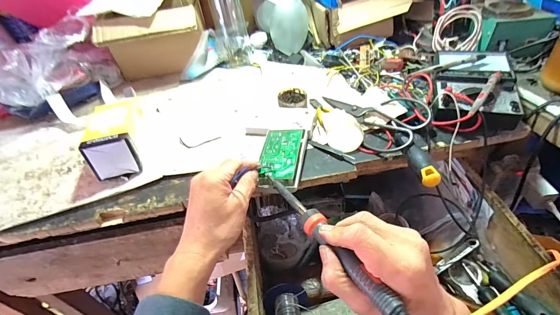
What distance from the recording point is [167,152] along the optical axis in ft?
1.523

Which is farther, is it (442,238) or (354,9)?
(354,9)

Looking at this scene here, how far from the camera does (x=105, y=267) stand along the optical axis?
489 mm

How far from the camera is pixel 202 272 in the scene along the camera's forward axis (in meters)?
0.288

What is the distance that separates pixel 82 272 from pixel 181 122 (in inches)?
12.42

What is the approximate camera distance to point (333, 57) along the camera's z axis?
0.594 metres

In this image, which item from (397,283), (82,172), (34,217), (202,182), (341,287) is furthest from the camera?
(82,172)

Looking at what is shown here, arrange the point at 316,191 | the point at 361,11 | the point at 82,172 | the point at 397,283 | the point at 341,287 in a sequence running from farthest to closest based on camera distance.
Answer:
the point at 361,11
the point at 316,191
the point at 82,172
the point at 341,287
the point at 397,283

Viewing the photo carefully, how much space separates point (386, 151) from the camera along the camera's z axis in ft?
1.345

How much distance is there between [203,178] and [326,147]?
0.644ft

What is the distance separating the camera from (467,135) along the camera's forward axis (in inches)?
16.32

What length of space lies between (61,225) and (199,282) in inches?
9.52

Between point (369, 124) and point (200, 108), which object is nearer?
point (369, 124)

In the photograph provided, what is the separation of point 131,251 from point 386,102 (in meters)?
0.486

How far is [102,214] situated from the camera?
15.56 inches

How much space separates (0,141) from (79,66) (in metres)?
0.210

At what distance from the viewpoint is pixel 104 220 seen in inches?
15.74

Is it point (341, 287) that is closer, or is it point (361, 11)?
point (341, 287)

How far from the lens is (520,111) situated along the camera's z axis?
39.0cm

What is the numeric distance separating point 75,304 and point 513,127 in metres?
0.929

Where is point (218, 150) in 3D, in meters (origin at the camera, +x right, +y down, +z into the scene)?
(-0.100, -0.011, 0.464)

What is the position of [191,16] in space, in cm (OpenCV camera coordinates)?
(-18.8, -30.1, 60.5)

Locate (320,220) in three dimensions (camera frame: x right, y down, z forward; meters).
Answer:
(0.043, 0.066, 0.299)
